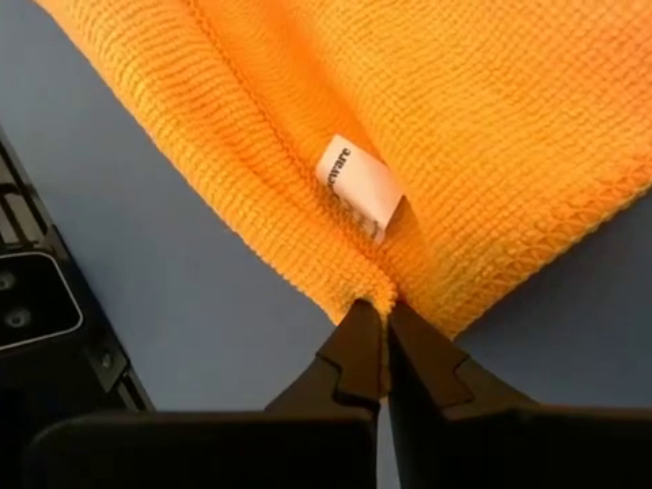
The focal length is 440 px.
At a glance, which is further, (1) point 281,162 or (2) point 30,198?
(2) point 30,198

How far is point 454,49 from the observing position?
0.103 metres

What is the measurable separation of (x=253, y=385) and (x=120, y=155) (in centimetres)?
11.0

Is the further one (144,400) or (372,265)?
(144,400)

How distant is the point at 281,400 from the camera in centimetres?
6.1

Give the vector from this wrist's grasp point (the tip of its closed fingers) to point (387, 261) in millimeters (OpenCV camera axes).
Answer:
(4, -15, 3)

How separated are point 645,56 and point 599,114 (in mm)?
12

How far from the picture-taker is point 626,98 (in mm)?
85

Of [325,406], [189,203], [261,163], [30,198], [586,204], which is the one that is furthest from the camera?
[30,198]

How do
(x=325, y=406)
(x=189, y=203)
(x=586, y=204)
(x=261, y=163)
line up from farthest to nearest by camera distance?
(x=189, y=203) → (x=261, y=163) → (x=586, y=204) → (x=325, y=406)

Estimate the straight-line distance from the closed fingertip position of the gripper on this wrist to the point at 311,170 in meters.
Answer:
0.044

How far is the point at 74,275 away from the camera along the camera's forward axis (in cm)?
20.4

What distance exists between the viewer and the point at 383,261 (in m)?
0.112

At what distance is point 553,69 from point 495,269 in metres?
0.044

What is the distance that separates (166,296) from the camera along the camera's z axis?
17.3 centimetres

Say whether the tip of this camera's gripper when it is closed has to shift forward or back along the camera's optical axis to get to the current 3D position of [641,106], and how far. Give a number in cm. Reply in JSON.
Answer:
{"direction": "back", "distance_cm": 2.5}

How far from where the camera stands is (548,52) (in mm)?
91

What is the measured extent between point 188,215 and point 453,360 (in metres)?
0.120

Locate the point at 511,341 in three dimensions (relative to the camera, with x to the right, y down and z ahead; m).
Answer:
(0.045, 0.023, 0.105)

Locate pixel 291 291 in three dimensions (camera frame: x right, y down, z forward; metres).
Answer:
(-0.011, 0.015, 0.138)

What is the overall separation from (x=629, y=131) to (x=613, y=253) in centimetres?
2.5

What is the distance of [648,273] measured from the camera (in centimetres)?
8.9

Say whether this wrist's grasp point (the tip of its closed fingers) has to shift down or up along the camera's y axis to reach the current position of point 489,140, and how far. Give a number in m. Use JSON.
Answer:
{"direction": "up", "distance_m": 0.042}

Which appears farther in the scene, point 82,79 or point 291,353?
point 82,79

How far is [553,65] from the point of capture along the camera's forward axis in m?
0.091

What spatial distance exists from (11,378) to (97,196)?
0.265 ft

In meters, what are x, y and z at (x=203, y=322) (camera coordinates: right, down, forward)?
(-0.045, 0.029, 0.162)
